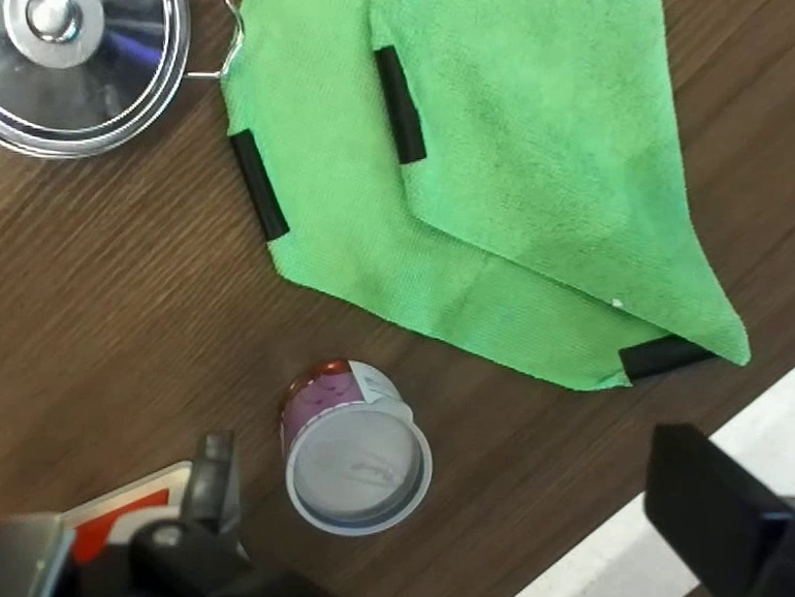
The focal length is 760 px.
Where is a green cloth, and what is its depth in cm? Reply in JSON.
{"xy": [356, 251], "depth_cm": 35.2}
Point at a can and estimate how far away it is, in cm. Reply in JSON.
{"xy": [356, 450], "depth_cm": 33.8}
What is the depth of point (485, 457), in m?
0.407
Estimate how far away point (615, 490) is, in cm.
41.9
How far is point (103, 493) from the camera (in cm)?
39.3
